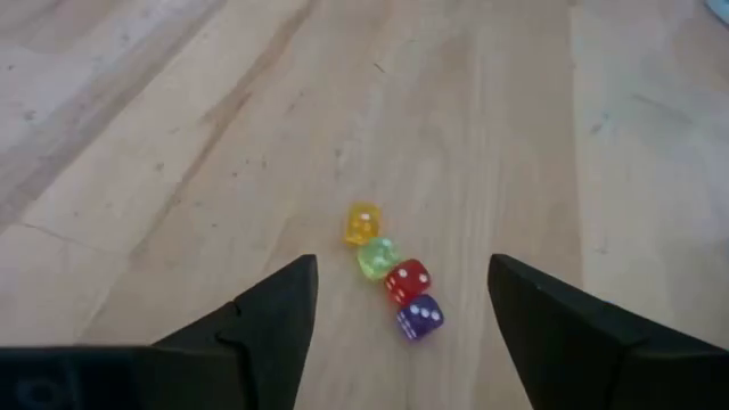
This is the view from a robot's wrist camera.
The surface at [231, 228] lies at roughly 154 mm from the camera.
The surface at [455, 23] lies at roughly 268 mm from the camera.
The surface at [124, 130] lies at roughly 168 mm from the camera.
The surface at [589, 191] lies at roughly 207 mm from the camera.
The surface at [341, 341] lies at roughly 139 mm from the camera.
